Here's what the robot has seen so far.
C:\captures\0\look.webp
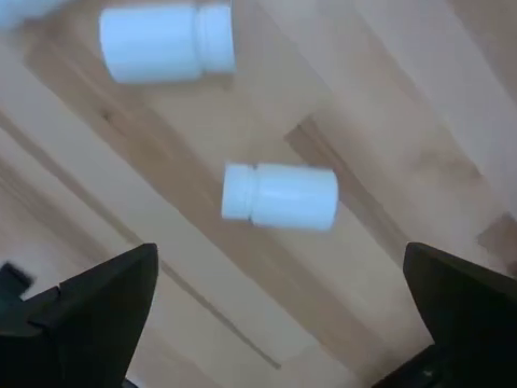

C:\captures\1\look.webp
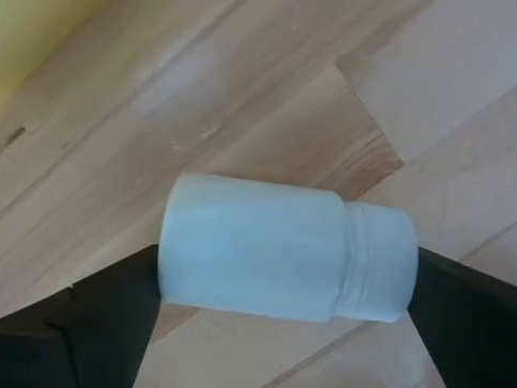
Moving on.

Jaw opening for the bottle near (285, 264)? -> 3.8 centimeters
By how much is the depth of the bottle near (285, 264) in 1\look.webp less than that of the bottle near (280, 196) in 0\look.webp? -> 11.8 centimeters
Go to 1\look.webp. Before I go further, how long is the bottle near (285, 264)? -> 7.0 centimeters
